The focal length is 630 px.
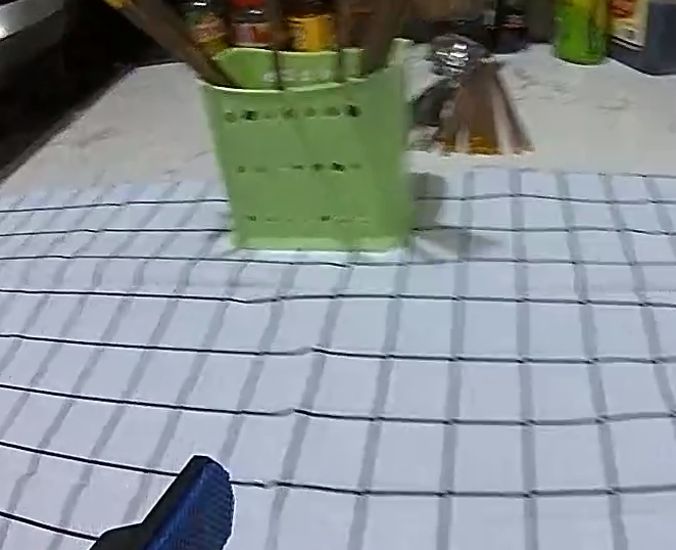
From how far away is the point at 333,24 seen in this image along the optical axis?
0.863 metres

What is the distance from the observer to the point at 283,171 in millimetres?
444

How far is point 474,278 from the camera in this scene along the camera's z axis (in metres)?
0.415

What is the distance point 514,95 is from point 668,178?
24.4 cm

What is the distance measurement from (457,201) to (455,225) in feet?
0.123

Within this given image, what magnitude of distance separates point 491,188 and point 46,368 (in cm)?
37.8

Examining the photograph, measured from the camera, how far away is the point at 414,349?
37.1 centimetres

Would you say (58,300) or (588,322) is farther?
(58,300)

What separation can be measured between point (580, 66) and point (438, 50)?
193 millimetres

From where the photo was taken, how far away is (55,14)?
0.790 meters

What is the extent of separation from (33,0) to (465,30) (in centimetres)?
72.9

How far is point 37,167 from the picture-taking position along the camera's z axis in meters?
0.712

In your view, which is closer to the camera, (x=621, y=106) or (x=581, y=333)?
(x=581, y=333)

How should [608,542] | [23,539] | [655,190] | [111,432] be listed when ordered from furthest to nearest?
[655,190] → [111,432] → [23,539] → [608,542]

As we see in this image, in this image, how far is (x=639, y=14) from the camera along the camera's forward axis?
2.287 ft

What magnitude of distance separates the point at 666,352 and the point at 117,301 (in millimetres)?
378

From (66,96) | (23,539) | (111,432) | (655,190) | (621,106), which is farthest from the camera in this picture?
(66,96)

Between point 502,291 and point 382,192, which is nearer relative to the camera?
point 502,291

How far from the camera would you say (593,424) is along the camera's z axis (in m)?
0.302

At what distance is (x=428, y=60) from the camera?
32.29 inches

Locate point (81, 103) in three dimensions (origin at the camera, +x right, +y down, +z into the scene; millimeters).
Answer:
(-398, -253, 875)

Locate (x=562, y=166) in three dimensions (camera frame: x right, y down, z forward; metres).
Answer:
(0.200, -0.100, 0.538)

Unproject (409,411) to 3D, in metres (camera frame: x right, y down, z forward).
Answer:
(0.038, 0.073, 0.333)
